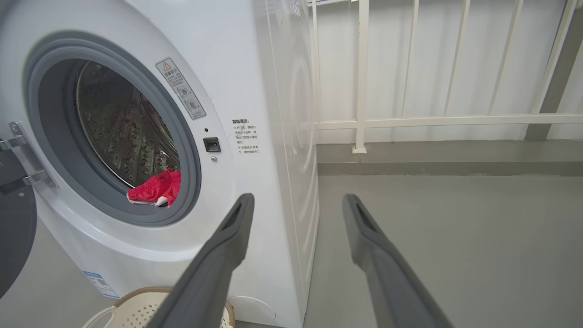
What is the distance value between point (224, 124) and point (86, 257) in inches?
22.14

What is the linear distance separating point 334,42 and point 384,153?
2.016 feet

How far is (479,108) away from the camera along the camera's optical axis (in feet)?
3.461

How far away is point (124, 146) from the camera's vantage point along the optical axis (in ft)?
2.134

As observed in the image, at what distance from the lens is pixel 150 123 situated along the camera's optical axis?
0.740m

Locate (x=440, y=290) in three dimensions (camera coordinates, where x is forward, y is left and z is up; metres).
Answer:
(0.581, -0.398, -0.288)

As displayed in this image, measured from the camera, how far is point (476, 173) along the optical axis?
3.377ft

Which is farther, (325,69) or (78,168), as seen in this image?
(325,69)

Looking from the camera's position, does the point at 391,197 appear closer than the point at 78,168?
No

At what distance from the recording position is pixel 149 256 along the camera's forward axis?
19.19 inches

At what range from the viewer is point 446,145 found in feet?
3.928

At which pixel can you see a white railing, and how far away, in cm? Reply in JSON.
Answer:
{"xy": [410, 121], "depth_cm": 111.8}

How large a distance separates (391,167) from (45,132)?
3.928ft

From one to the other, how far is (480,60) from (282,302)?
50.56 inches

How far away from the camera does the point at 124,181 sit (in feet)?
1.722

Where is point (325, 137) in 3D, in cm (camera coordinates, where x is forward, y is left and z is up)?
(134.4, -20.9, 27.1)

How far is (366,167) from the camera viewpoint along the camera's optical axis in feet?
3.736

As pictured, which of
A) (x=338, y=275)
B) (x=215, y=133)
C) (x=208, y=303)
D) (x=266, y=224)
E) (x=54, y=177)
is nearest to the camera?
(x=208, y=303)
